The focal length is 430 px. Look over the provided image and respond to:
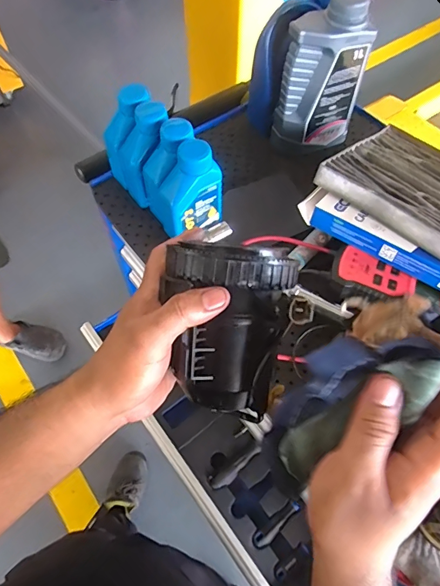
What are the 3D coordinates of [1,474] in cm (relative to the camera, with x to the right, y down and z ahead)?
(-14.5, 12.0, 28.9)

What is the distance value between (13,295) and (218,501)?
1.466 m

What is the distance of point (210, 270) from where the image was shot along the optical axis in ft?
0.919

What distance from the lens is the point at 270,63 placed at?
0.629 metres

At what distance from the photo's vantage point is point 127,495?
1.223m

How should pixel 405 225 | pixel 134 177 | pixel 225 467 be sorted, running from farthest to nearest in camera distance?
pixel 225 467 > pixel 134 177 > pixel 405 225

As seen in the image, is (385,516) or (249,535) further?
(249,535)

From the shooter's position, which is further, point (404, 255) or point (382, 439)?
point (404, 255)

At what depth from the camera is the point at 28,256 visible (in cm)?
191.5

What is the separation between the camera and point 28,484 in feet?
0.977

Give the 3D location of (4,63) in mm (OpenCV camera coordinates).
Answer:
(-1121, -1192, 2192)

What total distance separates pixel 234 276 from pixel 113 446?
1214 millimetres

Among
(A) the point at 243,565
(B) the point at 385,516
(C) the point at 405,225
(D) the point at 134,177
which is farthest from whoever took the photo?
(A) the point at 243,565

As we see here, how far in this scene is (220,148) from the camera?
70.2 cm

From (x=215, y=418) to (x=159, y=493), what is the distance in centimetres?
65.6

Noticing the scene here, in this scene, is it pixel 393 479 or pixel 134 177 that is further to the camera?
pixel 134 177

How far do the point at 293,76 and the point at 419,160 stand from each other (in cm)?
21.4

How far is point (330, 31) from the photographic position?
0.554 meters

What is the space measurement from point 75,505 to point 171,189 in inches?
44.16

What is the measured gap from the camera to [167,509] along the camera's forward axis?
1281 millimetres

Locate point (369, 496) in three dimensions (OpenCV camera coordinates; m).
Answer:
(0.080, 0.109, 0.231)

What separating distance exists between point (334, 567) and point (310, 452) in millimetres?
63

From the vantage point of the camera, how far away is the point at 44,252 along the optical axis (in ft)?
6.321
